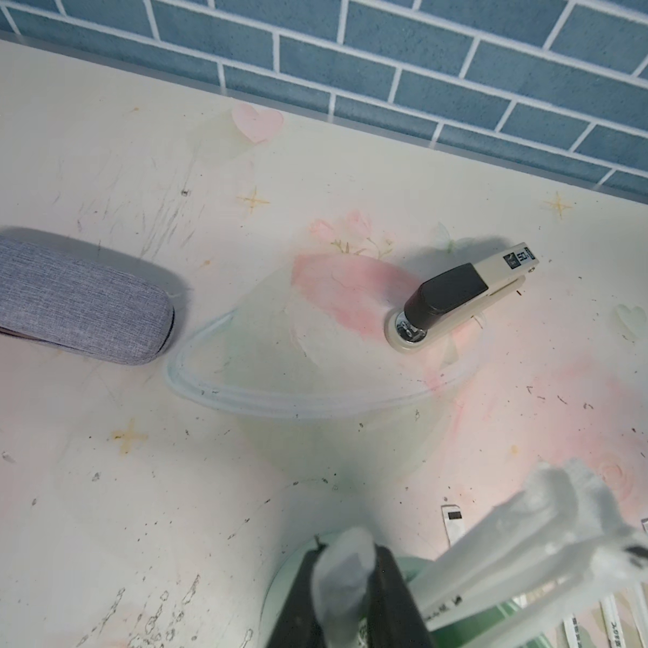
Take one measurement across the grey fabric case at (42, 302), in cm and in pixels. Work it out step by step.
Physical size ≈ 6.1 cm
Edges: (32, 340), (58, 250)
Apparent size = √((58 − 32)² + (340 − 250)²) = 94 px
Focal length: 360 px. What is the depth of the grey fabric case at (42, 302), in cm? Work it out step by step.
Distance from the camera = focal length × physical size ÷ apparent size = 360 × 6.1 ÷ 94 = 23.4 cm
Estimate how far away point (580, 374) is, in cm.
33.1
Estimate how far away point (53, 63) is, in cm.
35.0
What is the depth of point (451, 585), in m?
0.10
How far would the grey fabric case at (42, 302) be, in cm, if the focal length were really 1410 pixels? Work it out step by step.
Distance from the camera = focal length × physical size ÷ apparent size = 1410 × 6.1 ÷ 94 = 91.5 cm
